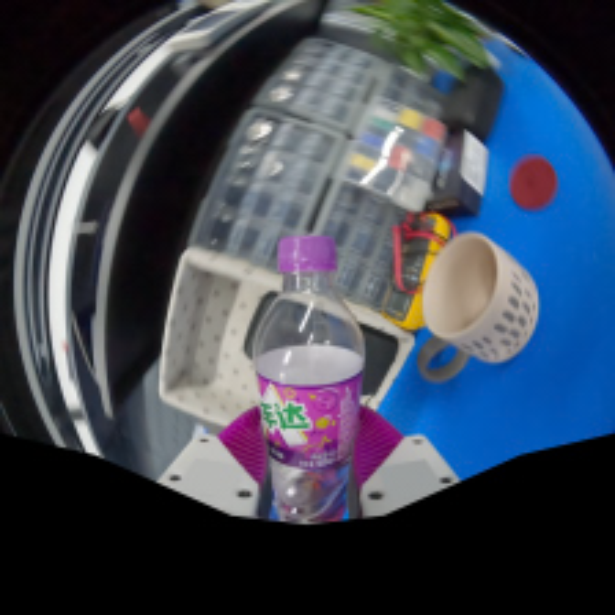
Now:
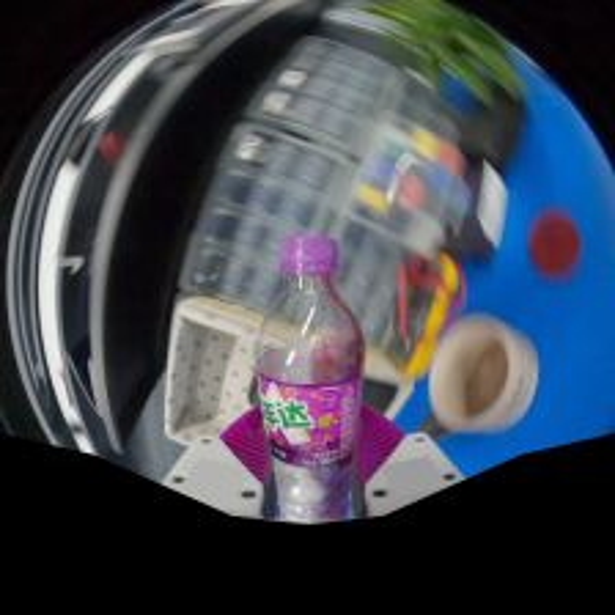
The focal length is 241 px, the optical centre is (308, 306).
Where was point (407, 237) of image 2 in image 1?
[399, 198]
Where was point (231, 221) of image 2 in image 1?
[239, 189]
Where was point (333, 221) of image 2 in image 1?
[331, 186]
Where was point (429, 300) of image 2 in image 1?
[423, 254]
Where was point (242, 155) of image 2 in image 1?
[250, 135]
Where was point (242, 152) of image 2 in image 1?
[250, 132]
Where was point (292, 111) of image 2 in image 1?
[293, 99]
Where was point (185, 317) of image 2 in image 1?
[189, 260]
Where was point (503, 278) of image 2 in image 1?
[492, 225]
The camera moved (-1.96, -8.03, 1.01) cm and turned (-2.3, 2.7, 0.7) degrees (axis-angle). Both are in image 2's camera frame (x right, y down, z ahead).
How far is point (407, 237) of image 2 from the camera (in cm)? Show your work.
Match in image 1: (399, 198)
Lens distortion: too large to triangulate
Estimated depth ≈ 30.1 cm
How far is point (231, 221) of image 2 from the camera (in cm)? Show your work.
Match in image 1: (239, 189)
Lens distortion: too large to triangulate
Estimated depth ≈ 32.1 cm
